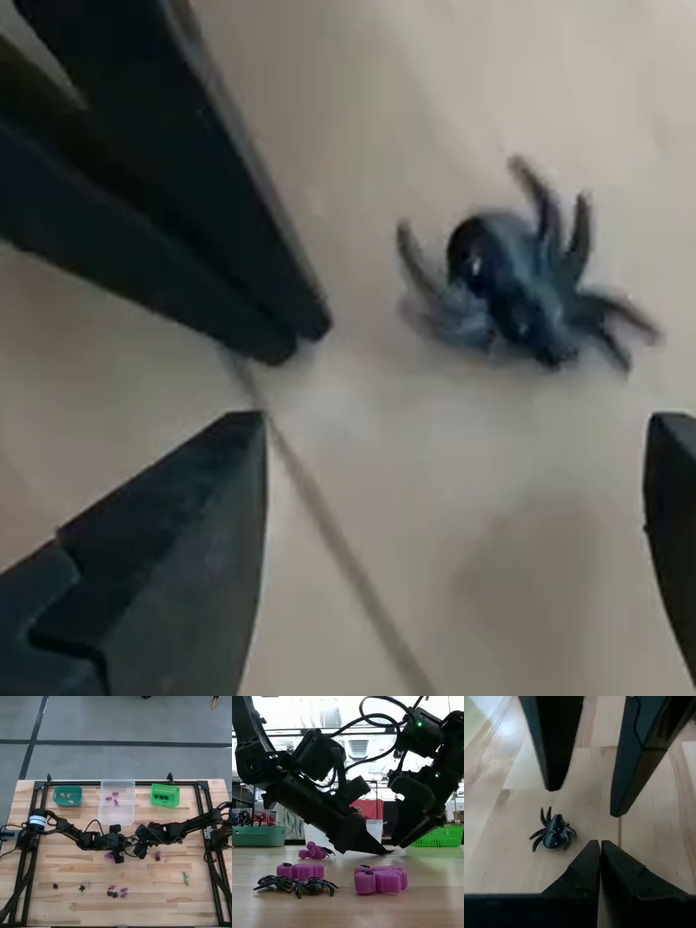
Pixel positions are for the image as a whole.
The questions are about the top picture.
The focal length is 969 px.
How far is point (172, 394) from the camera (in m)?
0.131
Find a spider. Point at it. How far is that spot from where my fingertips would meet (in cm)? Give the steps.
Where the fingertips would meet: at (473, 471), depth ≈ 10.9 cm
Spider: at (516, 288), depth ≈ 12.4 cm
Forward = object depth − fingertip depth = 12.4 − 10.9 = 1.5 cm
Right of the fingertips ≈ 0.7 cm
Down from the fingertips ≈ -2.1 cm
Distance = √(forward² + right² + down²) = √(1.5² + 0.7² + (-2.1)²) = 2.7 cm
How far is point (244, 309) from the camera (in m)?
0.119
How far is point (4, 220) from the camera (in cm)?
10.7
